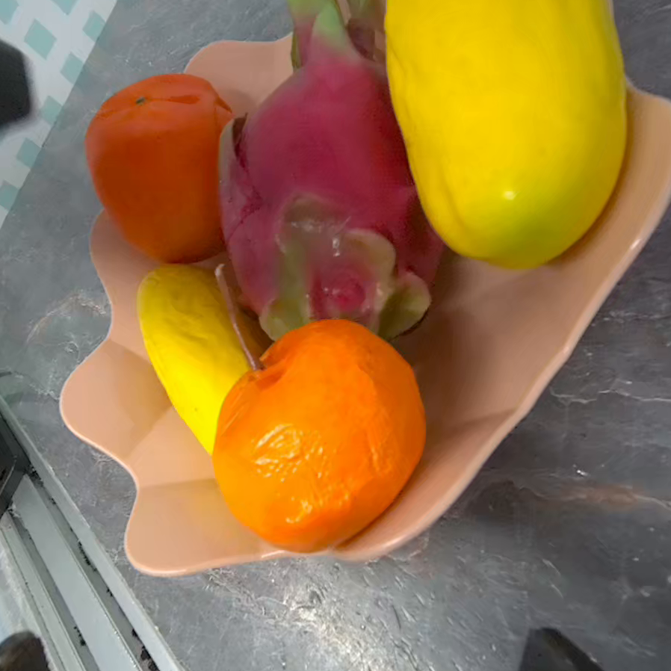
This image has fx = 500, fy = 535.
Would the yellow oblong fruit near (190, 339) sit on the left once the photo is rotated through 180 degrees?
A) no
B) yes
A)
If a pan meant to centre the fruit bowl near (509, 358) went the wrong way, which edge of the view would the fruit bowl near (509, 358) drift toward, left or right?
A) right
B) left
A)
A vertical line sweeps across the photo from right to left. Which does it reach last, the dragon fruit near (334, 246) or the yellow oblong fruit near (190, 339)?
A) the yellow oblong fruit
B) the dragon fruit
A)
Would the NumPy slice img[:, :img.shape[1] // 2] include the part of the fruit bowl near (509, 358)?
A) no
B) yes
A)
